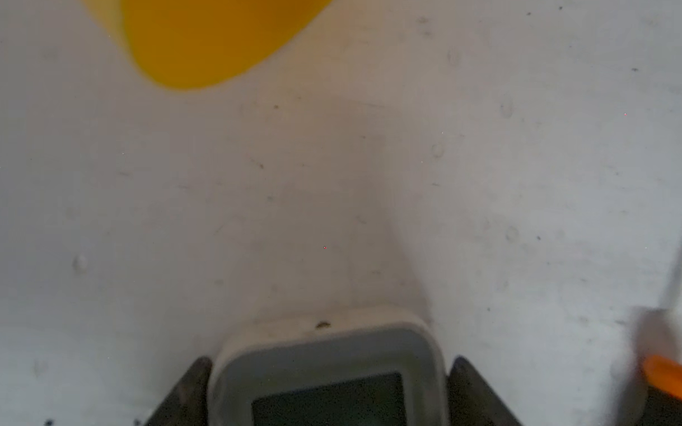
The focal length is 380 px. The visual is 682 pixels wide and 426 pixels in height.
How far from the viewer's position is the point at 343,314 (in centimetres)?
10.3

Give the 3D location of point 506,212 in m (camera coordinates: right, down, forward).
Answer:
(0.047, -0.001, 0.111)

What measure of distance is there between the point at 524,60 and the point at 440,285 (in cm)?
6.6

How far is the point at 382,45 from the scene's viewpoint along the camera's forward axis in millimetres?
101

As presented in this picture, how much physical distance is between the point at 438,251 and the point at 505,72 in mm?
52

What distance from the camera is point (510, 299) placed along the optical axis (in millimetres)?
113

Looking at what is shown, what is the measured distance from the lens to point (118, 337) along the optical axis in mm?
95

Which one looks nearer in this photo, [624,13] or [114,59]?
[114,59]

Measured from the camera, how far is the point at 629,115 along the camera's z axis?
11.5 centimetres

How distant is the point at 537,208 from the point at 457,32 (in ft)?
0.17

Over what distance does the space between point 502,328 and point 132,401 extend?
0.10 metres

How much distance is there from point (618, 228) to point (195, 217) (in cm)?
12.2

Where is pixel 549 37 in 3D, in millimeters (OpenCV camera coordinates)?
(62, -49, 109)

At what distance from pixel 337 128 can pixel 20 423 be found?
0.10 m

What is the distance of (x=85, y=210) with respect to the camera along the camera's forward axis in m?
0.09

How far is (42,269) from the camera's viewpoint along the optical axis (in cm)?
9.1

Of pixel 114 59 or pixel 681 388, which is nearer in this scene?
pixel 114 59

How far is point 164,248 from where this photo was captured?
0.10 metres

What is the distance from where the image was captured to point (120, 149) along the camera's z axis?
0.09m

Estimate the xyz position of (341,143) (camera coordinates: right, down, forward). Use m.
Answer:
(0.000, -0.018, 0.102)
